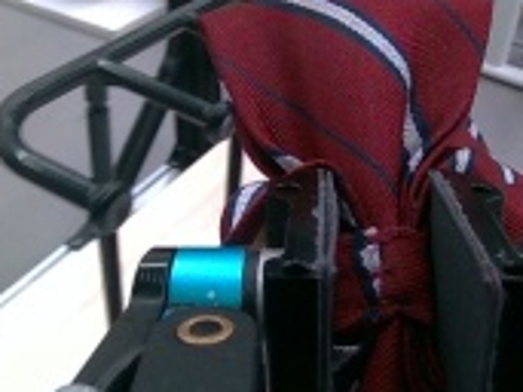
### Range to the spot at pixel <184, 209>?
472 millimetres

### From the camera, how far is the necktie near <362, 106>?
108 millimetres

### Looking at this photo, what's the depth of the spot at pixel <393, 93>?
108 millimetres

